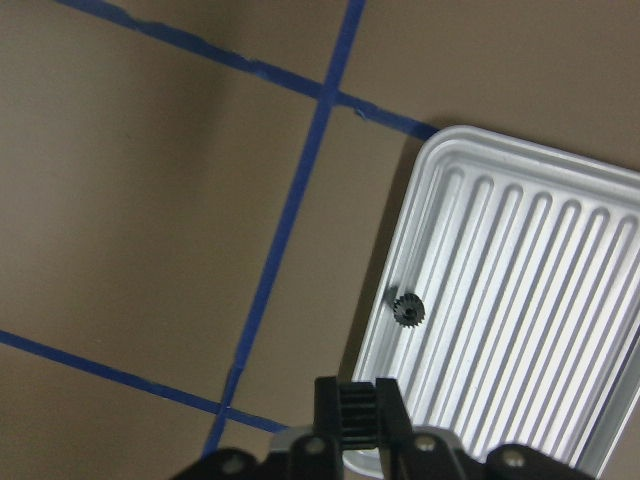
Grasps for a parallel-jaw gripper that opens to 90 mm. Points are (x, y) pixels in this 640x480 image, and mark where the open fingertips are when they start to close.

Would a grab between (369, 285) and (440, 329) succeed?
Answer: No

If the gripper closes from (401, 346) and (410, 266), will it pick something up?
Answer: Yes

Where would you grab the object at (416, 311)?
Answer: [[405, 277], [415, 337]]

